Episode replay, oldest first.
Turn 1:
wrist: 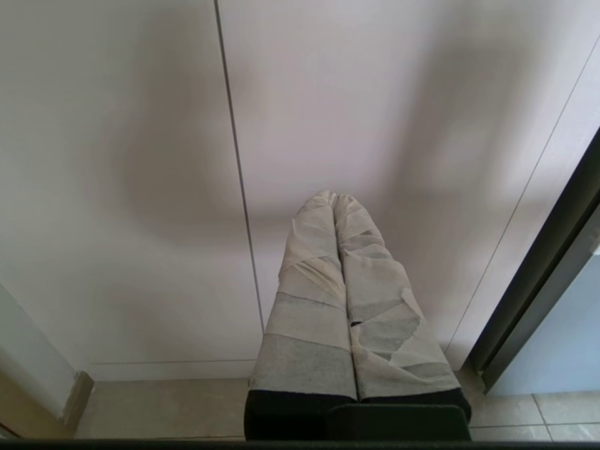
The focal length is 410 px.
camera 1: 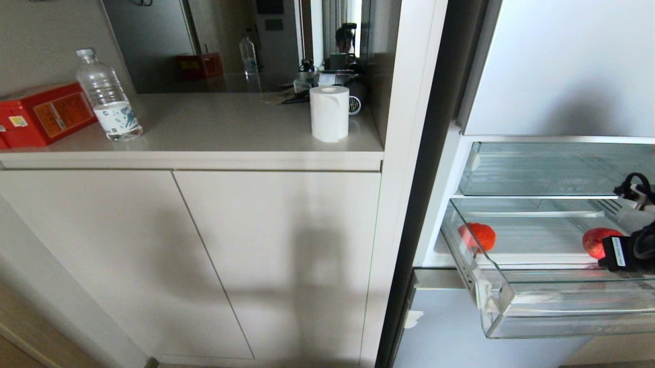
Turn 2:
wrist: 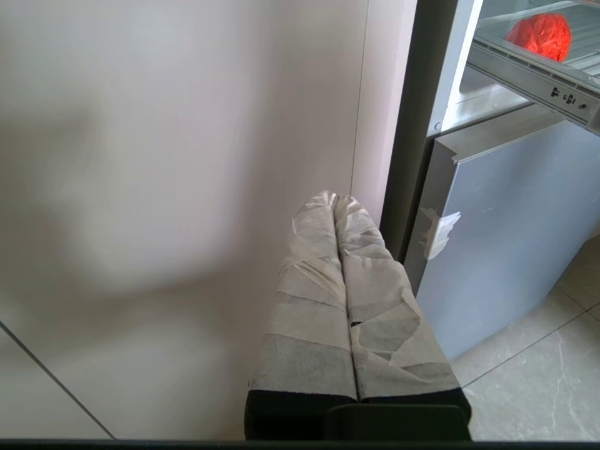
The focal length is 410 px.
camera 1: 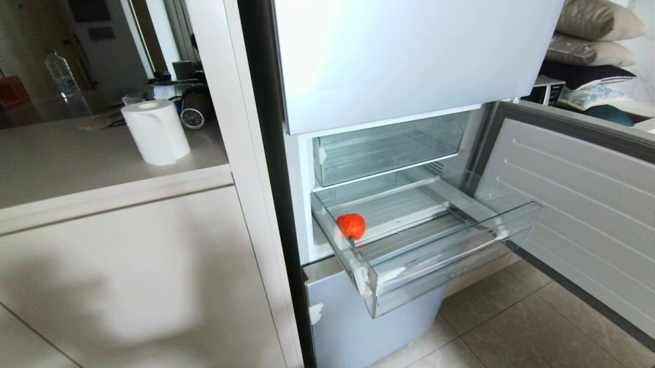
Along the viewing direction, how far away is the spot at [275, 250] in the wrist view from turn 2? 59.4 cm.
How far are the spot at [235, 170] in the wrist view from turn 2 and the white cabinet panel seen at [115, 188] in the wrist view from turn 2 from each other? 12.7 cm.
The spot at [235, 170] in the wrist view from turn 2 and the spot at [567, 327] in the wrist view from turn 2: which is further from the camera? The spot at [567, 327] in the wrist view from turn 2.
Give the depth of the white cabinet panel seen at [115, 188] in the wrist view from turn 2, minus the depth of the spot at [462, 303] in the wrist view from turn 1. -49.5 cm.
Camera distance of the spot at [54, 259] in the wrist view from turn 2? 42.7 cm.
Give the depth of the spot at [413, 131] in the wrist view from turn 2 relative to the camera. 58.3 cm.
